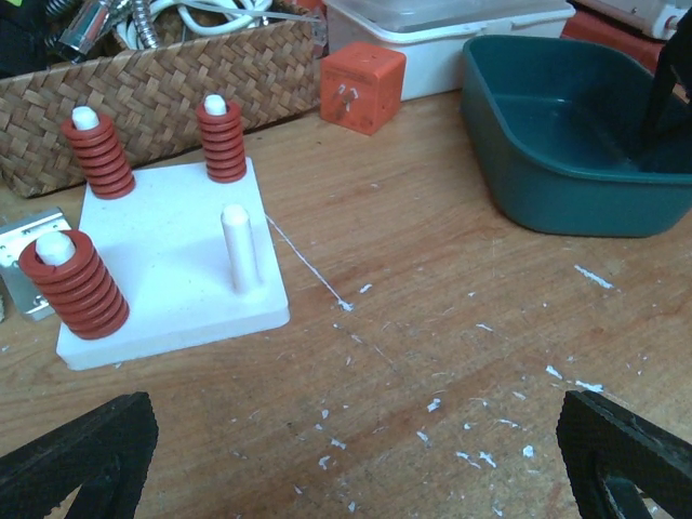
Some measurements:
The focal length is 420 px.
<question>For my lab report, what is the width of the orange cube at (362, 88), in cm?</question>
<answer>About 8.1 centimeters</answer>
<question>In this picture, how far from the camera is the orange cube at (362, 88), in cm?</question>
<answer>About 37.2 centimeters</answer>
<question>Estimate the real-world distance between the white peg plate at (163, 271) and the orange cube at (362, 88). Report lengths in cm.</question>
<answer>About 23.5 centimeters</answer>
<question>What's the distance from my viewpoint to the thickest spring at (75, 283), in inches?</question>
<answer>About 7.4 inches</answer>
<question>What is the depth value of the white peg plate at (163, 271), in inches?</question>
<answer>About 9.9 inches</answer>
